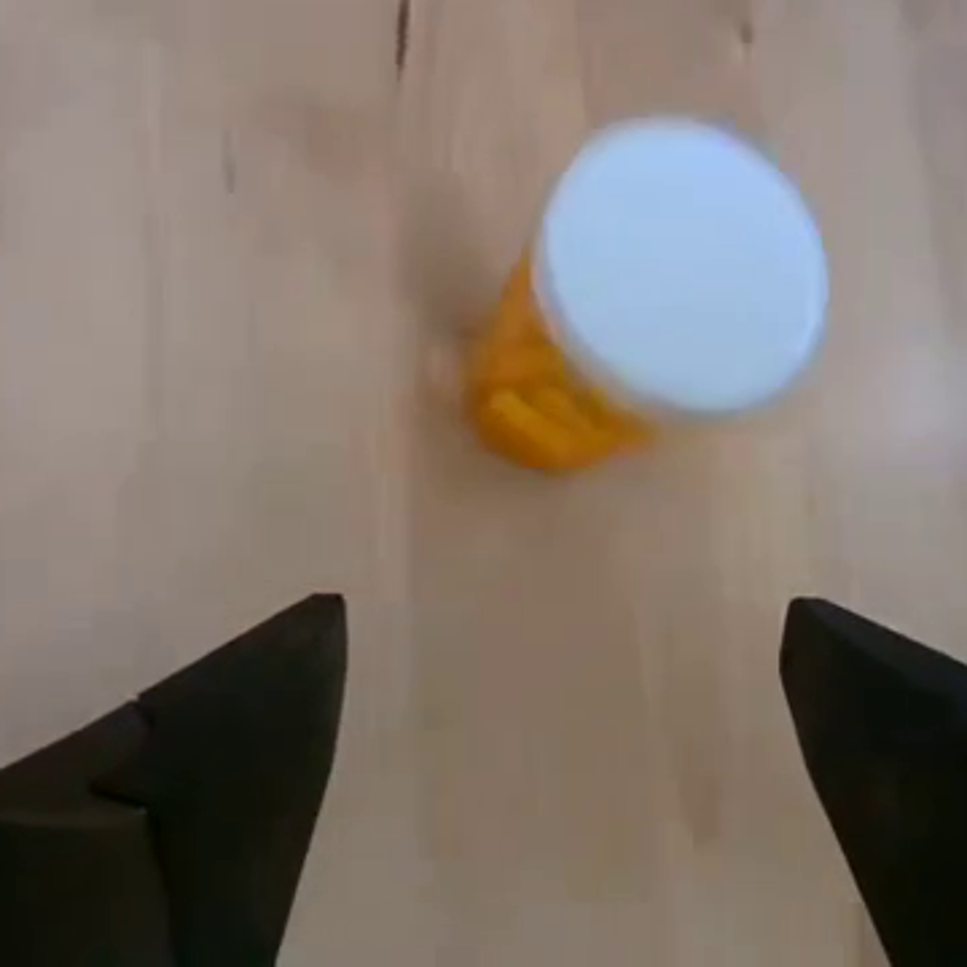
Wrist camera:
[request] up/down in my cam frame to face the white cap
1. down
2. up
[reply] 2
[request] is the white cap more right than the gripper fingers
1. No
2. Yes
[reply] 2
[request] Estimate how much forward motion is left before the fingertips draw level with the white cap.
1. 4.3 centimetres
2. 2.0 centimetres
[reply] 1
